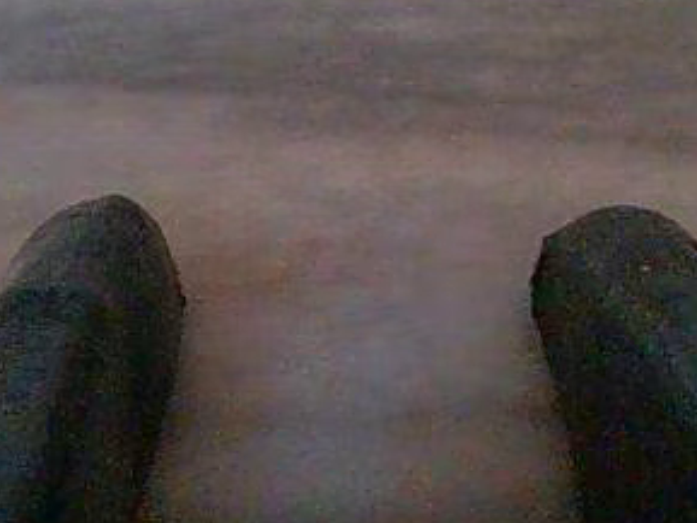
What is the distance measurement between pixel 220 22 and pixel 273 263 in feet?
0.117

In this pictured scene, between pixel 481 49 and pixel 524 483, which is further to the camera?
pixel 481 49

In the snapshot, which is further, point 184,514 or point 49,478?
point 184,514

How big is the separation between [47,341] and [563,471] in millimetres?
52

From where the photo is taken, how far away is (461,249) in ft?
0.360

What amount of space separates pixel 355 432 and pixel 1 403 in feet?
0.139

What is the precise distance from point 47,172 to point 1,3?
2.7cm

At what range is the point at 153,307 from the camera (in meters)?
0.091

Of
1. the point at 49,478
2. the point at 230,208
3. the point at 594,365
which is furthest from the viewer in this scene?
the point at 230,208

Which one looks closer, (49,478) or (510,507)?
(49,478)

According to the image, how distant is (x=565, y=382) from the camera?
0.310ft

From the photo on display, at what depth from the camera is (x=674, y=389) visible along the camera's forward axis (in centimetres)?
7.1

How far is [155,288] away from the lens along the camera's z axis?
9.2cm

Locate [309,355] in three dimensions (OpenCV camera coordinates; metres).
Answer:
(-0.004, 0.010, 0.102)

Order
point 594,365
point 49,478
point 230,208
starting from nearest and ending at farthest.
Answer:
point 49,478, point 594,365, point 230,208

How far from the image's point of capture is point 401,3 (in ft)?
0.413

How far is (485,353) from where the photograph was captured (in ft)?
0.338

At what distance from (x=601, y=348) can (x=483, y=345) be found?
0.067 feet

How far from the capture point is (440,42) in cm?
12.4

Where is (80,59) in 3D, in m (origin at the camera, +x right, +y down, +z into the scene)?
(-0.035, -0.026, 0.123)

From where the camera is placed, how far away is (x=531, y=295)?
10.7 centimetres

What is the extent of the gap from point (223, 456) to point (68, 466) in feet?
0.110

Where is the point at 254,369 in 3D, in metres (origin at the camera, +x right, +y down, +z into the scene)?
(-0.010, 0.011, 0.101)
